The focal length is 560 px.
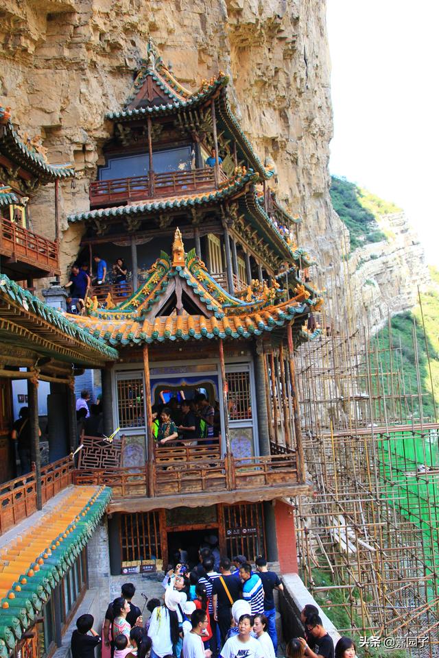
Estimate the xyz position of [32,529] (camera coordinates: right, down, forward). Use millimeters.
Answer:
(-2275, 2442, 6836)

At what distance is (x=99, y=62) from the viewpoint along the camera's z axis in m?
18.8

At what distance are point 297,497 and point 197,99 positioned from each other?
13.2m

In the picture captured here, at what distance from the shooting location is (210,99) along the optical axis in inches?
652

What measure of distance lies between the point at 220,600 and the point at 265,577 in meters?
0.75

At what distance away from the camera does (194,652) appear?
22.0ft

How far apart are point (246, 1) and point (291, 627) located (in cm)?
2227

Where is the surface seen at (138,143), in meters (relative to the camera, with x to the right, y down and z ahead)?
(-2.65, -6.09, 18.44)

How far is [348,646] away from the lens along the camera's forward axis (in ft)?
18.9

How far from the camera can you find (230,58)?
75.3 feet

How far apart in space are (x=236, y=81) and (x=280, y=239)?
30.4 feet

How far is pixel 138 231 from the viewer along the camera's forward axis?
673 inches

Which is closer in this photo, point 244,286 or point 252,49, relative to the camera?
point 244,286

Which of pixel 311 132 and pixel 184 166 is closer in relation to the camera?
pixel 184 166

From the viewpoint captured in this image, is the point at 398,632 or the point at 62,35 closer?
the point at 398,632

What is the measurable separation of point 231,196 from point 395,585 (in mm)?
12295

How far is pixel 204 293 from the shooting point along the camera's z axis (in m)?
11.1

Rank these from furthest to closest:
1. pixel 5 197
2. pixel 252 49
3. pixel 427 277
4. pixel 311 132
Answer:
pixel 427 277 → pixel 311 132 → pixel 252 49 → pixel 5 197

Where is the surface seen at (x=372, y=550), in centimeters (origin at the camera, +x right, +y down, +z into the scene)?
(295, 429, 1087)

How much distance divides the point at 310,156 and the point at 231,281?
20.9m

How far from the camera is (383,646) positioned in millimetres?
10734

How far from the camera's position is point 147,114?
56.4 feet

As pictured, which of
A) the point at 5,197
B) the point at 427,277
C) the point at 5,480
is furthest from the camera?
the point at 427,277
